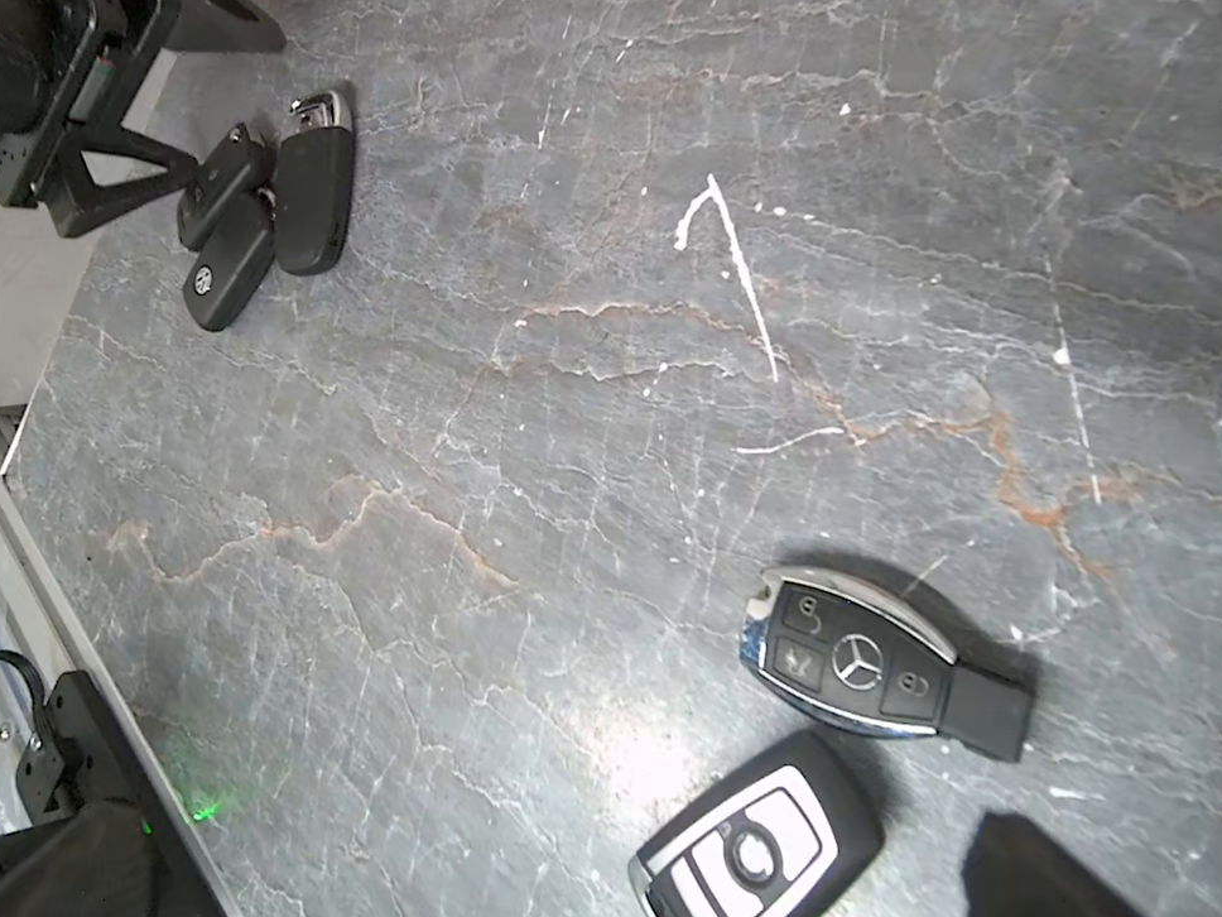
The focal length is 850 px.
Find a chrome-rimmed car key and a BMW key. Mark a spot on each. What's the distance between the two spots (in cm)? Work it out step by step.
Chrome-rimmed car key: at (842, 649), depth ≈ 22.7 cm
BMW key: at (321, 149), depth ≈ 37.8 cm
Gap across the image ≈ 24.3 cm
Depth gap = 37.8 - 22.7 = 15.1 cm
Distance = √(gap across the image² + depth gap²) = √(24.3² + 15.1²) = 28.6 cm
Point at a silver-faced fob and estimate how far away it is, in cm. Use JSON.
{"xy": [766, 849], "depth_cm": 22.8}
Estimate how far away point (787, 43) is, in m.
0.278
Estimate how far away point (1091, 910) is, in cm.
7.6
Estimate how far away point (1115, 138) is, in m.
0.223
